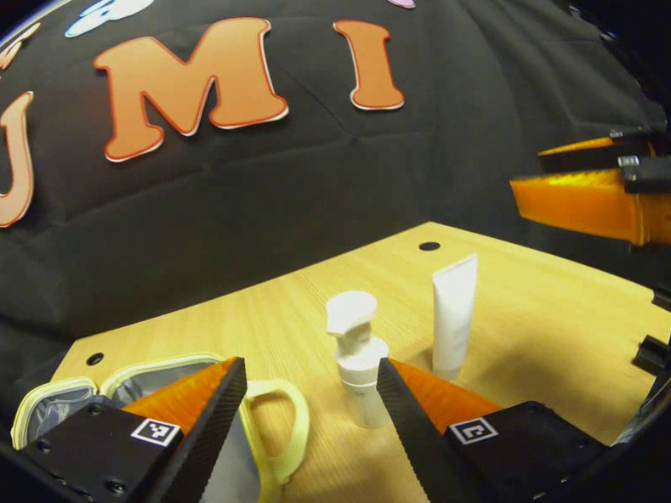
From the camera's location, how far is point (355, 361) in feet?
0.649

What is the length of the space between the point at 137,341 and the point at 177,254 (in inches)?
10.36

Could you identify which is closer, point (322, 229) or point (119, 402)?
point (119, 402)

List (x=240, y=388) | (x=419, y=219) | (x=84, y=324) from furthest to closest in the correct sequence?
(x=419, y=219) > (x=84, y=324) > (x=240, y=388)

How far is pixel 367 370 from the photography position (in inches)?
7.71

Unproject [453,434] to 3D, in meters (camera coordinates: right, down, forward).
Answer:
(0.042, 0.069, 0.065)

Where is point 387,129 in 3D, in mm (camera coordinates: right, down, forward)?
(143, -362, 642)

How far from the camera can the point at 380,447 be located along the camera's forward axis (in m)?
0.238

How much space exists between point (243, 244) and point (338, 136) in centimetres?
37.3

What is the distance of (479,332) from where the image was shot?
39.0 centimetres

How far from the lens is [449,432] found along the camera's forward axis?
0.068m

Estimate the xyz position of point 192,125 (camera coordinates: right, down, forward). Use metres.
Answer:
(-0.283, -0.295, 0.442)

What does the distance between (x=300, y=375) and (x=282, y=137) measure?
0.539 meters

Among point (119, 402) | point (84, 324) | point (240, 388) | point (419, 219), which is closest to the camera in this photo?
point (240, 388)

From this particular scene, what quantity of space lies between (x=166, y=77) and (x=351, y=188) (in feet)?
1.751

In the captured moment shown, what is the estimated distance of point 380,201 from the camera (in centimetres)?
73.5

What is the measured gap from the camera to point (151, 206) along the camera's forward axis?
47.4 centimetres

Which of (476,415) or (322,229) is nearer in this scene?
(476,415)

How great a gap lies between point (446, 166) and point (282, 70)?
57.4 cm

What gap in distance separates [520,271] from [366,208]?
43.8 centimetres

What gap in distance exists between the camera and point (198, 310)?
596mm

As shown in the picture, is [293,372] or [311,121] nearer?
[293,372]

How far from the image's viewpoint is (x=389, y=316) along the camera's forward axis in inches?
18.62
